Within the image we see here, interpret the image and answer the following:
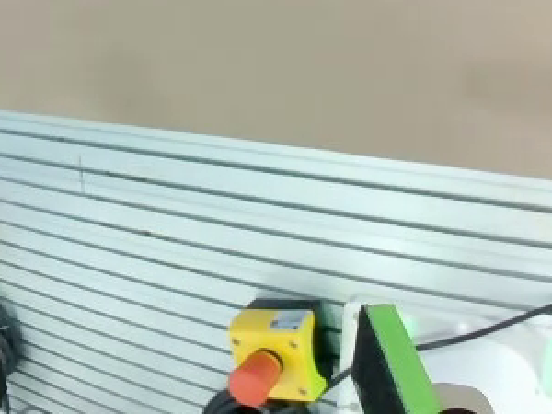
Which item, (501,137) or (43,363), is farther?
(43,363)

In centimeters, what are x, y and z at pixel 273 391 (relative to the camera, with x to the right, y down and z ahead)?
(0.1, 16.8, 59.7)

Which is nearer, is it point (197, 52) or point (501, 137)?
point (501, 137)

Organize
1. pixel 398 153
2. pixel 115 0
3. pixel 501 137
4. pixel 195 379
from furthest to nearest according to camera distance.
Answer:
pixel 195 379 → pixel 115 0 → pixel 398 153 → pixel 501 137

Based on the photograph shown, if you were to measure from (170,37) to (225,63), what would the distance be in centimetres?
4.1

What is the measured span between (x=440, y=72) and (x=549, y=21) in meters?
0.067

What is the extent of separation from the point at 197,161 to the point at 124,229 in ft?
0.427

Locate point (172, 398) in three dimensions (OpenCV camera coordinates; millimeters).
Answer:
(-116, 227, 760)

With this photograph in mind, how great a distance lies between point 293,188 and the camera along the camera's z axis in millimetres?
580

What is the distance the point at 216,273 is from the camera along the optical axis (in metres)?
0.654

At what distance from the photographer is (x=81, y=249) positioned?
0.722m

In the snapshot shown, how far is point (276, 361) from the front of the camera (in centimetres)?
58.0

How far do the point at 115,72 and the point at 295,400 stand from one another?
0.336 meters

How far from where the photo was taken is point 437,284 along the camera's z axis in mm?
559

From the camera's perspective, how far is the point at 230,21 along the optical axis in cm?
38.8

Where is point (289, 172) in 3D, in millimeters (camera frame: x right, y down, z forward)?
(12, -30, 574)

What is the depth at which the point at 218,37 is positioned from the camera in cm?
39.6

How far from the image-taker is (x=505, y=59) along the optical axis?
33.6 cm

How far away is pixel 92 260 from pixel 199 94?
365mm

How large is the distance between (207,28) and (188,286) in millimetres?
342

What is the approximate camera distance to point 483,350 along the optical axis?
53.8cm

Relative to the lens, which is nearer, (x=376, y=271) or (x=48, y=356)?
(x=376, y=271)

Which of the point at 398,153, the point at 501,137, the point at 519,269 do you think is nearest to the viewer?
the point at 501,137
